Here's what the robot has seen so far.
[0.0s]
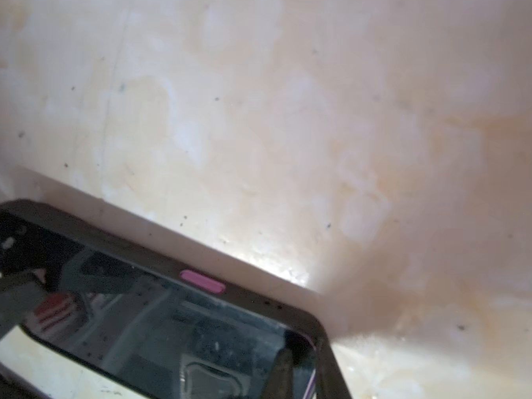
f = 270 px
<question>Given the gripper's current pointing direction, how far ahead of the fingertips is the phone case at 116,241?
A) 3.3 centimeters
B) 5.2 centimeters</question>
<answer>A)</answer>
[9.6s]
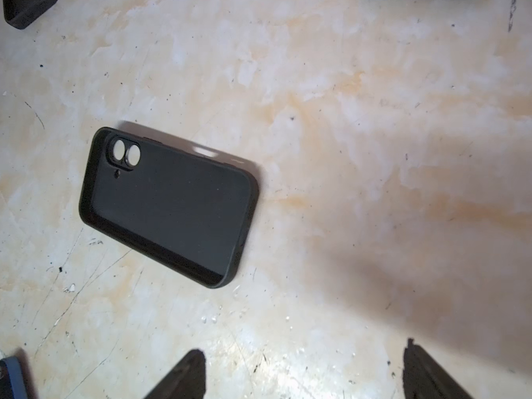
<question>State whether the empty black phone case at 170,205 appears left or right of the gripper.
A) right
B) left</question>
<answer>B)</answer>
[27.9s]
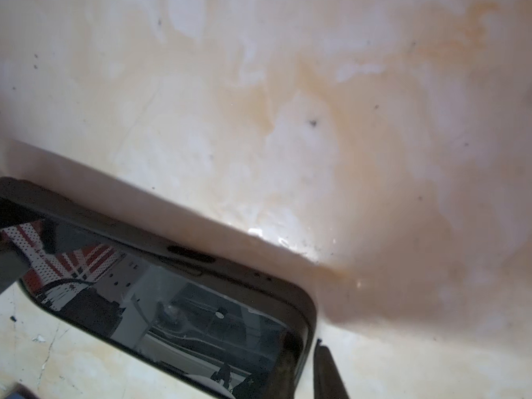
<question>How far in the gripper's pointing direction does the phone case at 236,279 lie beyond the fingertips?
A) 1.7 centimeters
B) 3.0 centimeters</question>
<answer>A)</answer>
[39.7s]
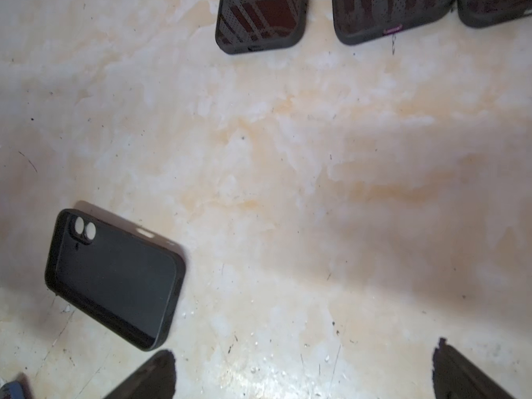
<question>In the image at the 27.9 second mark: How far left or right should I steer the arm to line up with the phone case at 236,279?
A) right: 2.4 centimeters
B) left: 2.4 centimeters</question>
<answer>B)</answer>
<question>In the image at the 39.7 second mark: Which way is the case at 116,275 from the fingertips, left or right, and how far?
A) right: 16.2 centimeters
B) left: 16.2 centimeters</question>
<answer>B)</answer>
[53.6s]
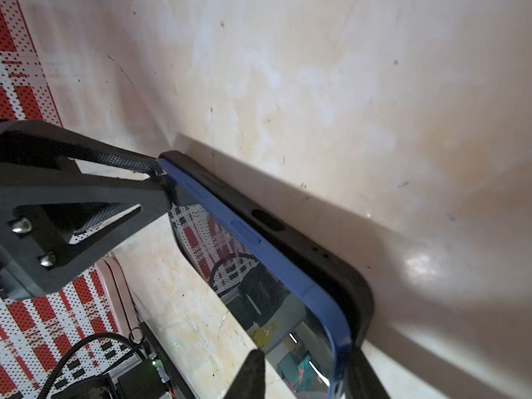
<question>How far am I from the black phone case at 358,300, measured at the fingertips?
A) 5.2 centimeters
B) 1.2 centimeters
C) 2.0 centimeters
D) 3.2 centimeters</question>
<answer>D)</answer>
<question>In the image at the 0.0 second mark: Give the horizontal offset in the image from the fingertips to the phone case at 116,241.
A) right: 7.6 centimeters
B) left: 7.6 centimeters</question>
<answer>B)</answer>
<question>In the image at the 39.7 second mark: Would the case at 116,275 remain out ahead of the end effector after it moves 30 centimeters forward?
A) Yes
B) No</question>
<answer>B)</answer>
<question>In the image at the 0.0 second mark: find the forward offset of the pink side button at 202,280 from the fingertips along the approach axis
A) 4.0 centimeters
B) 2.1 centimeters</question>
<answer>B)</answer>
